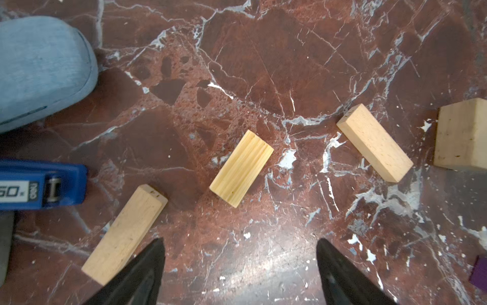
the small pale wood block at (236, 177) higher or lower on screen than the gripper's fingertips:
higher
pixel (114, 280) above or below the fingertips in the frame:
below
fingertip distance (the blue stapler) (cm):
15
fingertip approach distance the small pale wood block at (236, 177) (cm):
6
